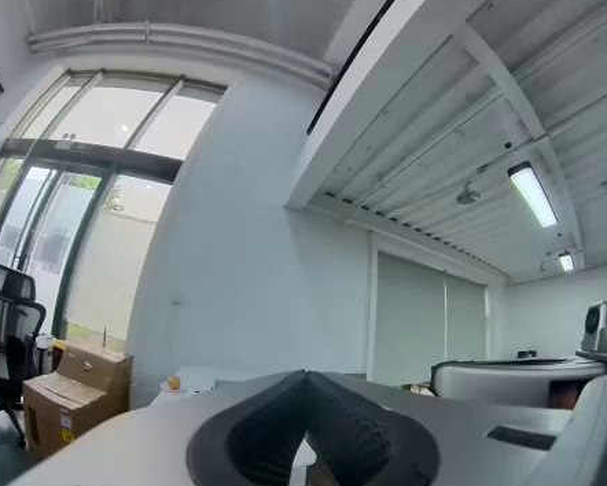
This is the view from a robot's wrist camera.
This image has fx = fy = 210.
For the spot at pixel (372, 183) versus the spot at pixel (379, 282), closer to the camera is the spot at pixel (372, 183).
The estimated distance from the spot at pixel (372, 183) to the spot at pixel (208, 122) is 6.8 feet.
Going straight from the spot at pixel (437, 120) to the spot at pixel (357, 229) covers 4.9 feet.
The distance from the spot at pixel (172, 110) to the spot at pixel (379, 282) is 12.7 feet.
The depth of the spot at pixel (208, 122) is 7.5 feet.
